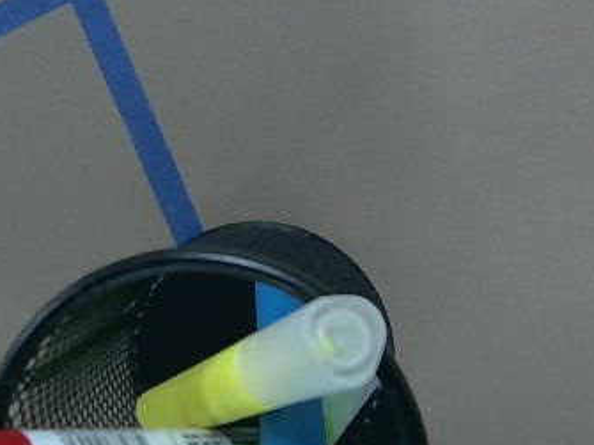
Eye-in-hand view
Q: The spot at pixel x=422, y=38 and the spot at pixel x=54, y=392: which is further from the camera?
A: spot at pixel x=422, y=38
Q: camera to the spot at pixel x=508, y=119 distance pls
Answer in centimeters. Just the number.
A: 24.1
Q: Is distance camera to the spot at pixel x=68, y=48 smaller than 50 centimeters? Yes or no?
A: yes
Q: Distance, the spot at pixel x=54, y=392 to the spot at pixel x=68, y=48? Answer in centimeters. Just the number.
A: 11.4
